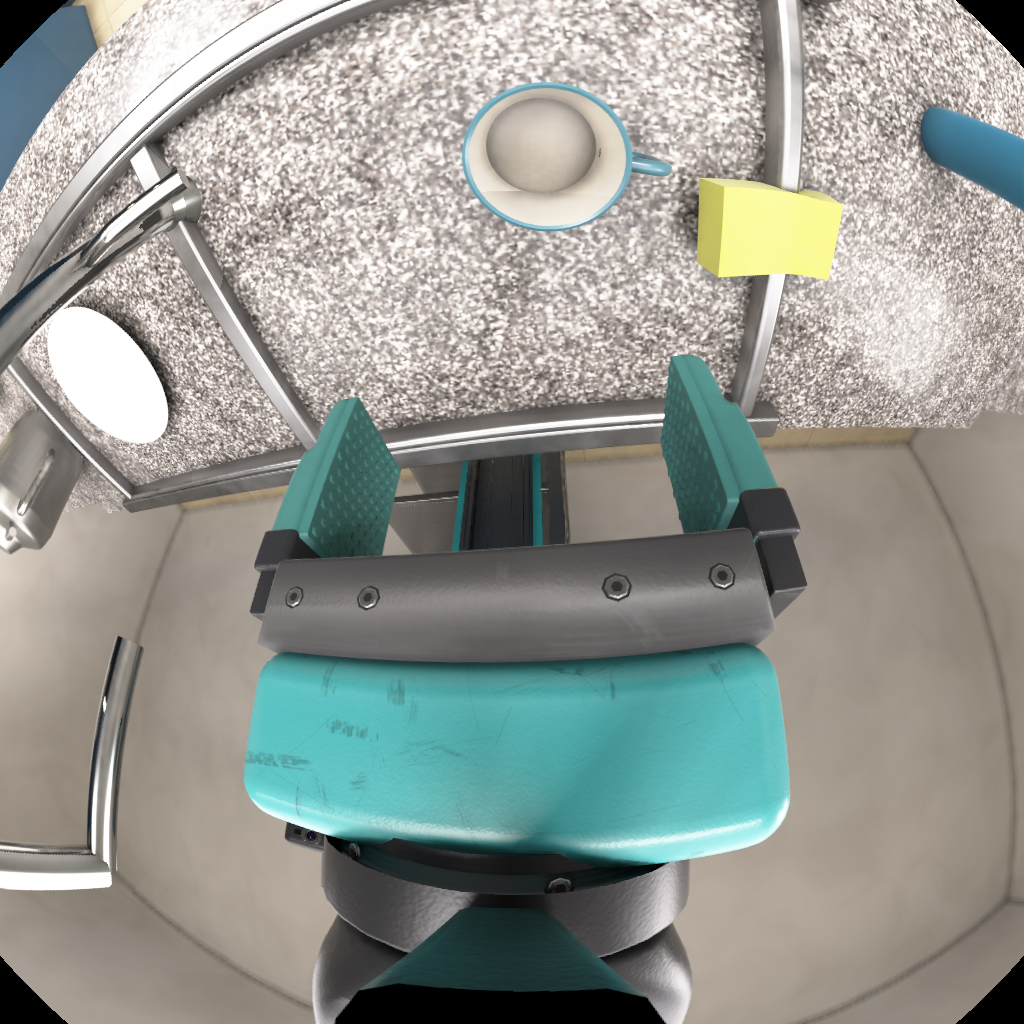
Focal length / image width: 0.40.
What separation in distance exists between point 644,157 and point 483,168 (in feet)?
0.390

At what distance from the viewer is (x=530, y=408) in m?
0.484

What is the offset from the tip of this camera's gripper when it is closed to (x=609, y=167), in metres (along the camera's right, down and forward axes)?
(0.065, -0.204, 0.075)

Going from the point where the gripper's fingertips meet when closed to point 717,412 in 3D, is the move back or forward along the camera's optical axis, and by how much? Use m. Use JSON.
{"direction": "back", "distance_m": 0.040}

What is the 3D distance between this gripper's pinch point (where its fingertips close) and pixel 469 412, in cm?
37.9

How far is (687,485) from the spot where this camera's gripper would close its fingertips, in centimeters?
5.7

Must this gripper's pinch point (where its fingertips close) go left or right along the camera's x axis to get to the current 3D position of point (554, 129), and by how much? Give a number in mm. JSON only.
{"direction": "right", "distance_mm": 32}

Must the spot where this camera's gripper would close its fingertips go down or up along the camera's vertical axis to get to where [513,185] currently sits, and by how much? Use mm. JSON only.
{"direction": "up", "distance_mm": 240}

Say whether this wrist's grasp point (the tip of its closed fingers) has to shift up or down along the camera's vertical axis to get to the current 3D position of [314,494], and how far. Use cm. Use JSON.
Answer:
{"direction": "down", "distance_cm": 2.6}

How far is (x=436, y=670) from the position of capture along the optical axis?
6.1cm

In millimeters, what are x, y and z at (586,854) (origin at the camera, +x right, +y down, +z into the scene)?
(10, 46, 41)

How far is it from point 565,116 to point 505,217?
0.133 meters

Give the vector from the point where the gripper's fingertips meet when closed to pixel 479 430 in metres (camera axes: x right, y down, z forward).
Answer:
(-0.041, -0.067, 0.353)

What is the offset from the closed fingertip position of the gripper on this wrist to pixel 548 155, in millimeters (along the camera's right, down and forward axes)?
(28, -255, 111)

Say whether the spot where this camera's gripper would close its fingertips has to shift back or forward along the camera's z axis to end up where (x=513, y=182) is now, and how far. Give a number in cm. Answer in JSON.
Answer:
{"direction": "forward", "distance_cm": 13.3}

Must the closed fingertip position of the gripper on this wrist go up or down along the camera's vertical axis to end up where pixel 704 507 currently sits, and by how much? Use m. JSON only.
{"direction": "down", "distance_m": 0.029}

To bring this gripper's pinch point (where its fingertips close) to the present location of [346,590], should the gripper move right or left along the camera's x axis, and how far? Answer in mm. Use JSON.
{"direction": "left", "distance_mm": 33}

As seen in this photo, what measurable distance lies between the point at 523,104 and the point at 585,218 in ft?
0.443

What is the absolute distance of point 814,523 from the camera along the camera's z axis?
149.1 cm

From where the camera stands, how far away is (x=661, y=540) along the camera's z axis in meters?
0.066
